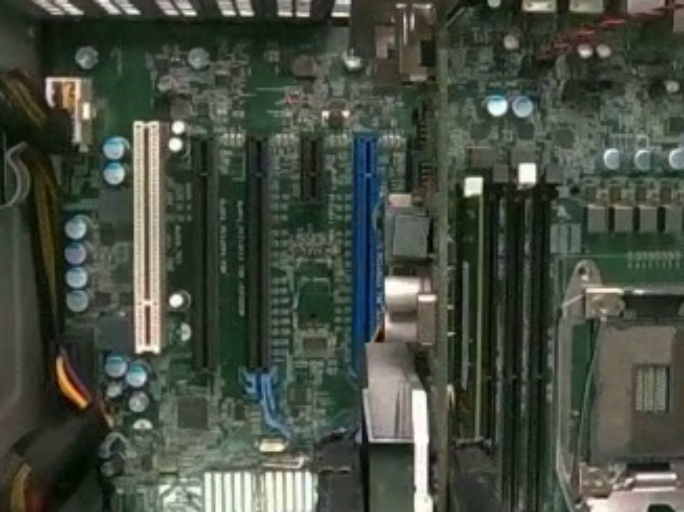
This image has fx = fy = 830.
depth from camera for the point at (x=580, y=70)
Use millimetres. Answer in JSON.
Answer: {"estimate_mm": 319}
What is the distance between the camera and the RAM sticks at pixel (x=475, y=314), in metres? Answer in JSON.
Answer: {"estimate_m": 0.323}
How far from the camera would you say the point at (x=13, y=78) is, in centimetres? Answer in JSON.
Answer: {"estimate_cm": 24.5}
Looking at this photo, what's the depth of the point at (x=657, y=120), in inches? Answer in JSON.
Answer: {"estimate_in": 12.7}
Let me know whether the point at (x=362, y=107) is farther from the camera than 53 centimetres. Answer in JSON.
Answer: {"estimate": false}
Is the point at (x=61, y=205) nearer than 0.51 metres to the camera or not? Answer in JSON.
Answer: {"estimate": true}
